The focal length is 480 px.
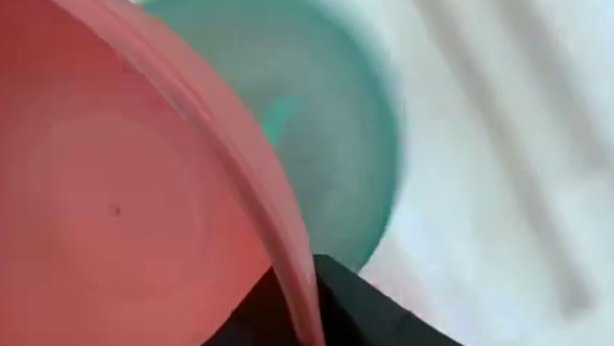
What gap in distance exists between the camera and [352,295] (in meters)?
0.08

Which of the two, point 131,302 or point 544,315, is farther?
point 544,315

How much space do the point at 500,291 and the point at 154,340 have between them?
7.74 inches

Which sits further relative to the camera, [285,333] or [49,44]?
[49,44]

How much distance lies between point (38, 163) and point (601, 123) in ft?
0.88

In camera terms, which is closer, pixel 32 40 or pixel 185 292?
pixel 32 40

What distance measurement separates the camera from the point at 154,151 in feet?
0.41

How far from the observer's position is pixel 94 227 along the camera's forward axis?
0.436 feet

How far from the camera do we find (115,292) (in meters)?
0.14

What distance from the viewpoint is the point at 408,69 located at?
279 mm

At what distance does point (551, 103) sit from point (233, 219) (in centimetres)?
21.5

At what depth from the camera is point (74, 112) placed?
0.12 meters

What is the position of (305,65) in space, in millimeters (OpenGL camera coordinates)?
(-2, 53, -241)

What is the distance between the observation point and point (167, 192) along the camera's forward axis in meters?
0.13

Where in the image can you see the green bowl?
(315, 100)

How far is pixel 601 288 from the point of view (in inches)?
10.15

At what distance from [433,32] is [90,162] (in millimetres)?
215

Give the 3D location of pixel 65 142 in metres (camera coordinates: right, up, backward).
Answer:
(-0.066, 0.008, -0.124)
